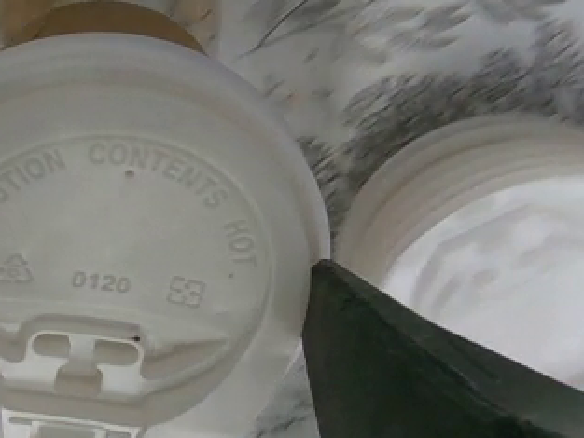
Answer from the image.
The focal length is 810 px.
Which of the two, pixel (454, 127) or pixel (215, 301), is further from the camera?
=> pixel (454, 127)
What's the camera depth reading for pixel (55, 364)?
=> 14.3 centimeters
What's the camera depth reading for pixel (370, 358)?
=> 11.5 centimeters
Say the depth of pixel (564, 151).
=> 22.0 centimeters
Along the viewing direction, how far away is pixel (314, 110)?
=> 24.1 centimeters
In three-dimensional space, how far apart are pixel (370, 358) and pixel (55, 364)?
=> 6.0 centimeters
